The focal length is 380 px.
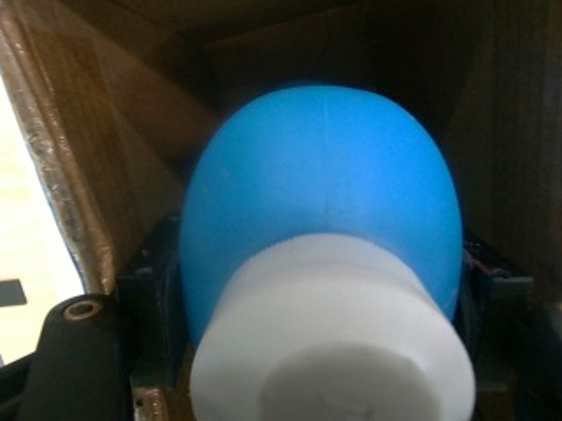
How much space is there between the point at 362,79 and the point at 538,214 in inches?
5.98

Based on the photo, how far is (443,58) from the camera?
11.9 cm

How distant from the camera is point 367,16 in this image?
0.20 m

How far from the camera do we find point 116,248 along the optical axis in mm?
70

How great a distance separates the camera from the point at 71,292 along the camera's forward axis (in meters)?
0.27

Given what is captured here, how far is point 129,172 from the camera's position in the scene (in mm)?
96

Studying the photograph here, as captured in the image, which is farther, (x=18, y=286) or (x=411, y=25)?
(x=18, y=286)

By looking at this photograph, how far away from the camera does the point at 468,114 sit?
10.5 cm

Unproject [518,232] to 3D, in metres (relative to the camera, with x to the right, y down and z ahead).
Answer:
(0.044, 0.004, 0.072)

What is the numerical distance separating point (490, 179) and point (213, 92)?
15.5 centimetres

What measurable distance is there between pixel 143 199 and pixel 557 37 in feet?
0.28

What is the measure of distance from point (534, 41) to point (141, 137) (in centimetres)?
9.5

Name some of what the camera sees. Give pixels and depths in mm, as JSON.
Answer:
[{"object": "brown box walls", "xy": [71, 149], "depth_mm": 73}]

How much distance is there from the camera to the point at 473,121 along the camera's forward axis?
96mm

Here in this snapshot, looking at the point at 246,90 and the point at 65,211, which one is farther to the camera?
the point at 246,90

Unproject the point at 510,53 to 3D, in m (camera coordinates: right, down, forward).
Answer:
(0.049, -0.033, 0.082)

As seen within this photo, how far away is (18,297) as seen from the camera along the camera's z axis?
0.29 meters

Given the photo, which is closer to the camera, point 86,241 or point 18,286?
point 86,241
